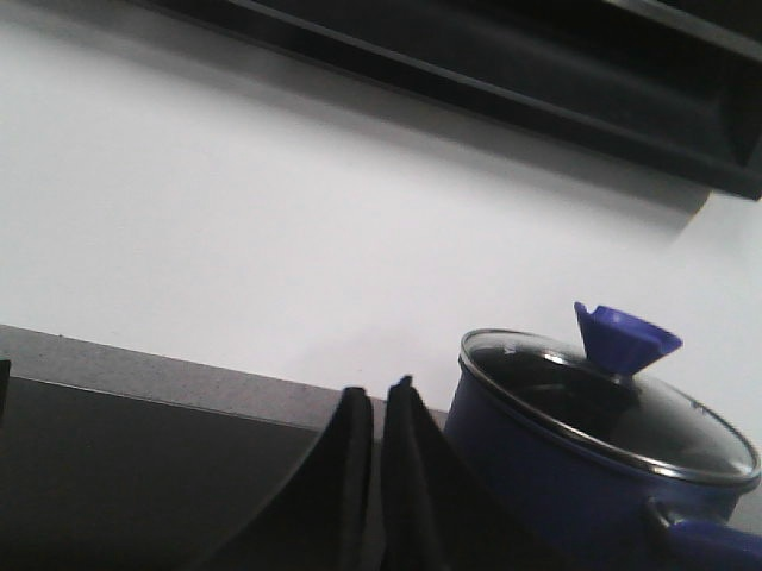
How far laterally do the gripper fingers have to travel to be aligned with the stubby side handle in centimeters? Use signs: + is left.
-13.7
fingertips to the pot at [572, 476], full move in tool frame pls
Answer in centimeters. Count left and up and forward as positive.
-9.1, -12.0, 12.6
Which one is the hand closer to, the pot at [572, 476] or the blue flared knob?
pot
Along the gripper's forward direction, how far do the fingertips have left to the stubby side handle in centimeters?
8.8
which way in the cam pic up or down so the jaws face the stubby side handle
down
